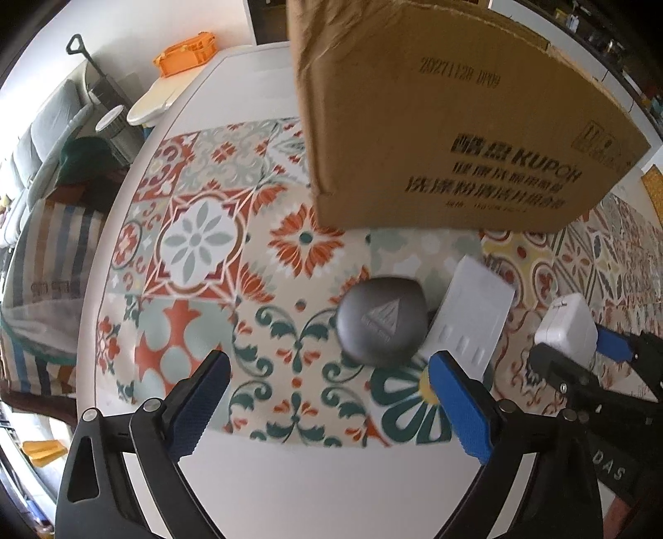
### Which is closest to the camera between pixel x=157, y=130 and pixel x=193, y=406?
pixel x=193, y=406

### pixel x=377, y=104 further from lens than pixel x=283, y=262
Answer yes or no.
No

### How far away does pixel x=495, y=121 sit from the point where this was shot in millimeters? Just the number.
76

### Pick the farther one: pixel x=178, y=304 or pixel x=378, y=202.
pixel x=178, y=304

